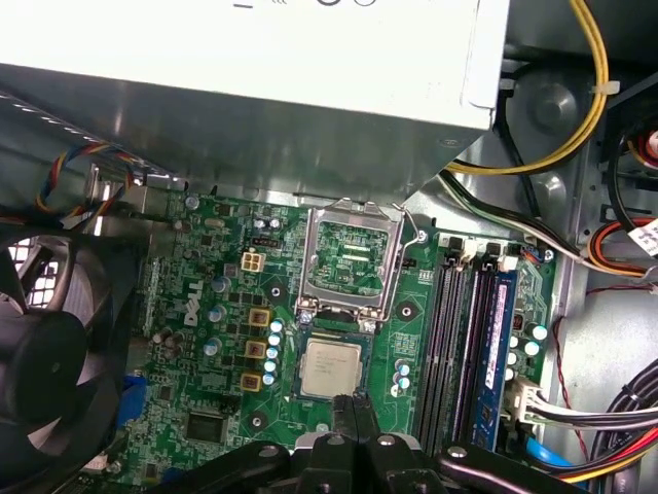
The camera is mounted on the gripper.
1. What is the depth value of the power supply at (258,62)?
9.2 cm
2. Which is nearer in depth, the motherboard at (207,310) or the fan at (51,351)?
the fan
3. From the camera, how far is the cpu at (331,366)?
22.7 cm
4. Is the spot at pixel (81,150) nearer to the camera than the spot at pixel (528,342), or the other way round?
the spot at pixel (81,150)
